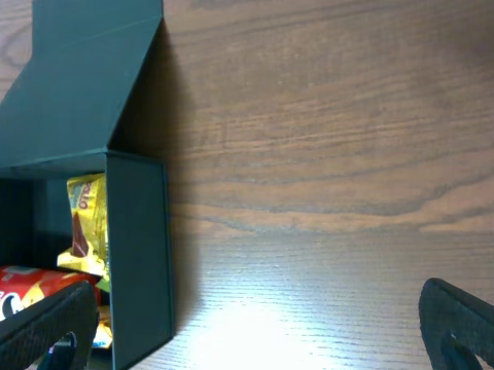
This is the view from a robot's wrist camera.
- Suppose the yellow Apollo packet at (85,257) were carried across to the other side of the gripper. Would the gripper then be to the right of it, as the camera sees it?
= no
- If arms enter from the left and right edges of the photo and the nearer arm always does the grasp, should the left arm take the small red can at (14,286)?
= yes
